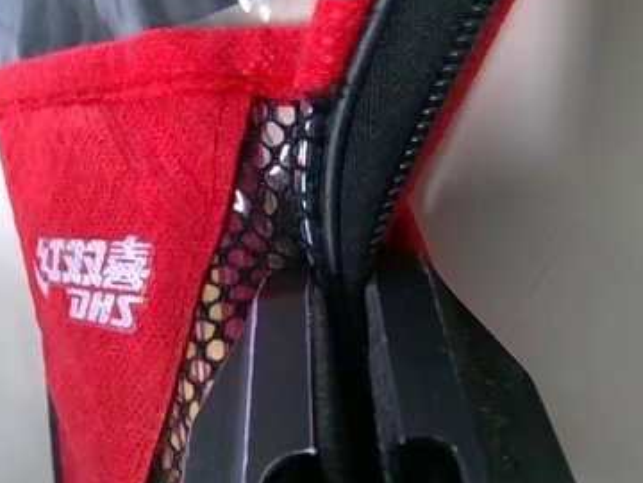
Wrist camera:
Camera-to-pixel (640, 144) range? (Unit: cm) approx. 8.4cm
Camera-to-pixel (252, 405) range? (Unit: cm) approx. 6.6cm
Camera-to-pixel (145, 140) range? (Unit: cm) approx. 10.1cm
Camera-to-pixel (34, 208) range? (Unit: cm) approx. 12.4cm
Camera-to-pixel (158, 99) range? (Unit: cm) approx. 9.8cm
